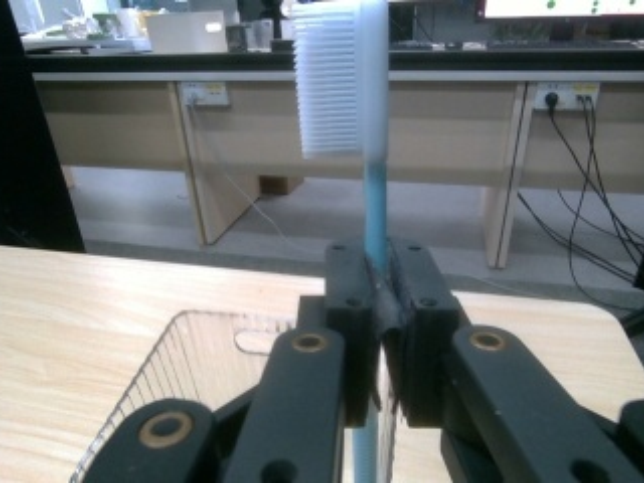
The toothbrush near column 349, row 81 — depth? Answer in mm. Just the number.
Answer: 89
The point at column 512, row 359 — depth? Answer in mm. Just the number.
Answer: 66
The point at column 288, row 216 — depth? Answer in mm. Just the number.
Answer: 2113
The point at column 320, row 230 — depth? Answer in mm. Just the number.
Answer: 1974
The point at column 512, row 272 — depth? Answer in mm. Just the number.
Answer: 1623
